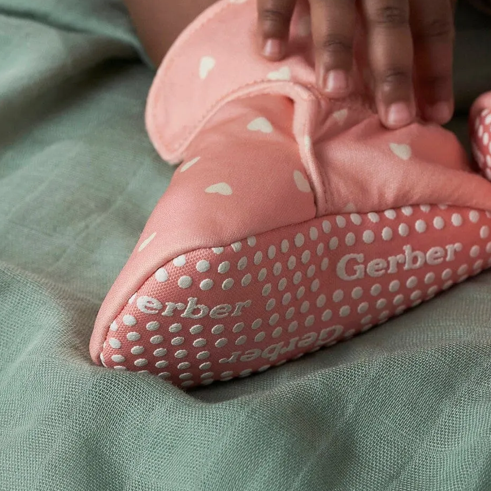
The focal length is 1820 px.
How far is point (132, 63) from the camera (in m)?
0.592
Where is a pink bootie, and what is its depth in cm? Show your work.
Pixel: (283, 213)
Edges: (96, 318), (456, 141)
Size in the image = sqrt((456 - 96)^2 + (318 - 141)^2) = 401 px
Actual size: about 10.2 cm
Distance from the camera = focal length * actual size / size in the image = 1820 * 10.2 / 401 = 46.3 cm
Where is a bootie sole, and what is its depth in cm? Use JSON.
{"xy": [295, 289], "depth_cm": 44.7}
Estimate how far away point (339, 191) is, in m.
0.463
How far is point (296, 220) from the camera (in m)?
0.450
